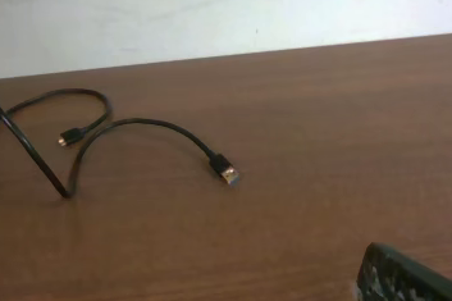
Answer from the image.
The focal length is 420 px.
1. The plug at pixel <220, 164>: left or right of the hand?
right
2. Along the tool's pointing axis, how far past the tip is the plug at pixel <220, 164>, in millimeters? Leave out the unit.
256
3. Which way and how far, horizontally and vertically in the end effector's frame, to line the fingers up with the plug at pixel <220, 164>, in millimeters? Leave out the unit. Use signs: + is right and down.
(48, 139)
